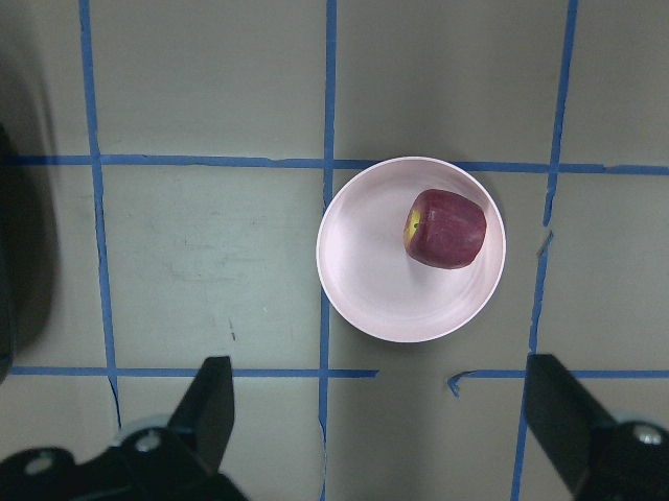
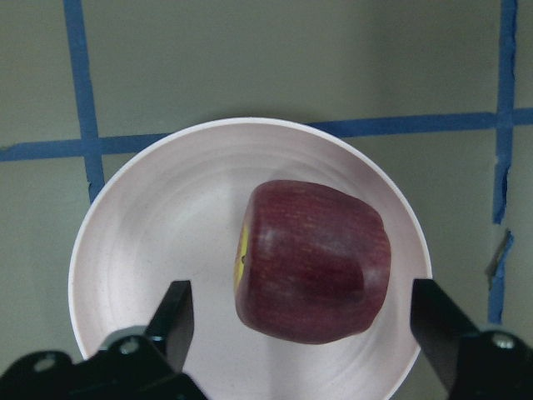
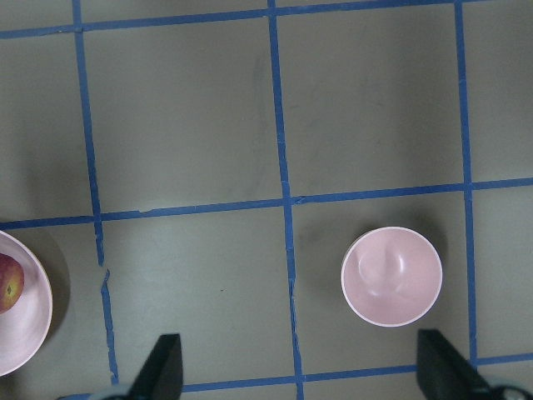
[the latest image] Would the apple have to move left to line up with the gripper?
no
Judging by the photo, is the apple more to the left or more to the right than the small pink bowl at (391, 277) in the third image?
left
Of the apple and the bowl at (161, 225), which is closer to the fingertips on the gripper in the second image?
the apple
